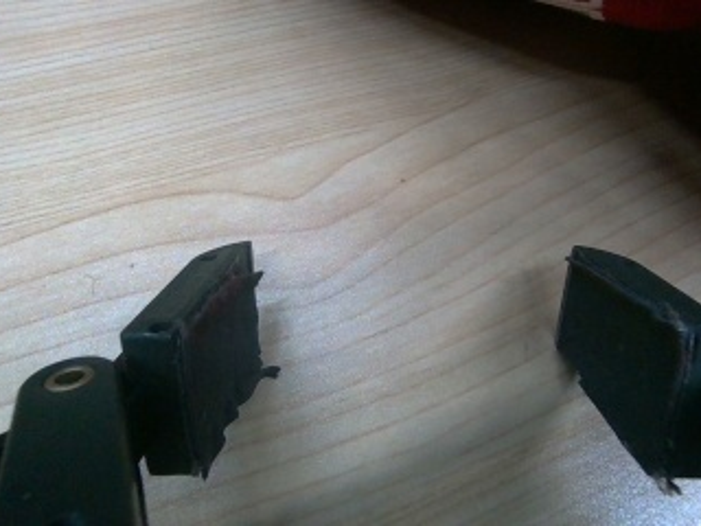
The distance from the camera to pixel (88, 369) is 2.6 in.
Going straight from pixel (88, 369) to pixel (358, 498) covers 2.1 in.
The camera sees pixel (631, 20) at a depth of 4.4 in.
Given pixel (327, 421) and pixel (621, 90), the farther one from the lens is pixel (621, 90).
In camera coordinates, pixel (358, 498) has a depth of 3.5 in.
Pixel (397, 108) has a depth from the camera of 5.3 in.
